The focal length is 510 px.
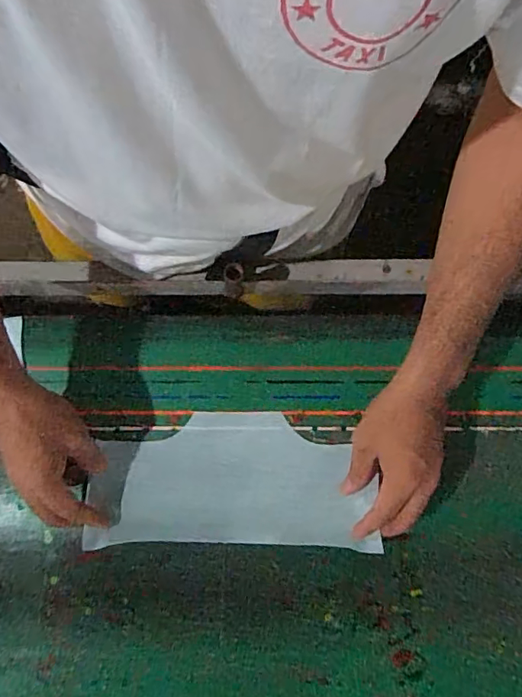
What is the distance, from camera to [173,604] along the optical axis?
511 mm

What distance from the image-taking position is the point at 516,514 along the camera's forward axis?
519mm

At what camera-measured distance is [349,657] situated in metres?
0.490

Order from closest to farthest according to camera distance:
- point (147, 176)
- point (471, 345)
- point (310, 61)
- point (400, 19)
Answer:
point (400, 19) → point (310, 61) → point (147, 176) → point (471, 345)

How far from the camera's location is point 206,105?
0.879 feet

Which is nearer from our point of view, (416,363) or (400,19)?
(400,19)

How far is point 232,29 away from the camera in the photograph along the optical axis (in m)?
0.237

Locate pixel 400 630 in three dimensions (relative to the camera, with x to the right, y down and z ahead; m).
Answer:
(0.136, 0.275, 0.497)

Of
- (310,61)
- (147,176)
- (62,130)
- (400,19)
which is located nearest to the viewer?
(400,19)

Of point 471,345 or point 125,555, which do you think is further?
point 125,555

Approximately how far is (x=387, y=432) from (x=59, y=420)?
29.2cm

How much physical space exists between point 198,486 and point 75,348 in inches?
7.90

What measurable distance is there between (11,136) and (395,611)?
1.714ft

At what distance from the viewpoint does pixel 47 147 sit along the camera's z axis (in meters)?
0.330

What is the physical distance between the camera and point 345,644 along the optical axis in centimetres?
49.4

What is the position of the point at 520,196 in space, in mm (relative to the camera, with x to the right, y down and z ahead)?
(196, -115, 383)

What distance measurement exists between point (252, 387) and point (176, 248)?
0.574 ft

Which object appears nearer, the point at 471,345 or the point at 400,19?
the point at 400,19

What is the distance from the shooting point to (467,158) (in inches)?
16.23

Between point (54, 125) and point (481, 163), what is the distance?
31.2 cm

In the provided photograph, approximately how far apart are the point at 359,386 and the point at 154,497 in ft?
0.779

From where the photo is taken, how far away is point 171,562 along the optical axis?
1.708ft

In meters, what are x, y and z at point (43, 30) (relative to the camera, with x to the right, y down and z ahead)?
(-0.098, -0.144, 0.230)
